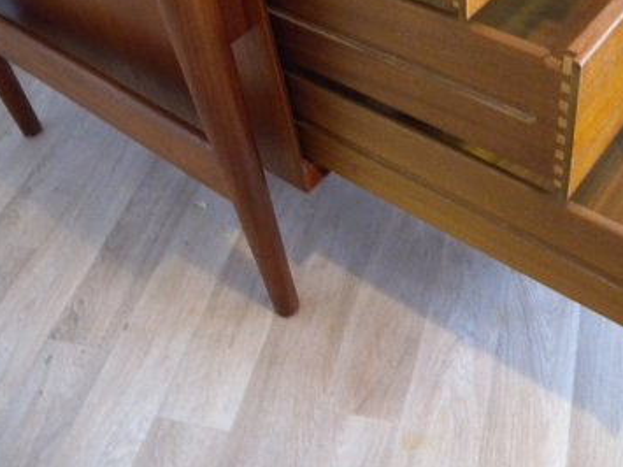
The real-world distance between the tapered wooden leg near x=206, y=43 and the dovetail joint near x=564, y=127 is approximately 0.42 meters.
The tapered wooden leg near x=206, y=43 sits 1.35 meters from the camera.
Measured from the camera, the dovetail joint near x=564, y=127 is 1.30 meters away.
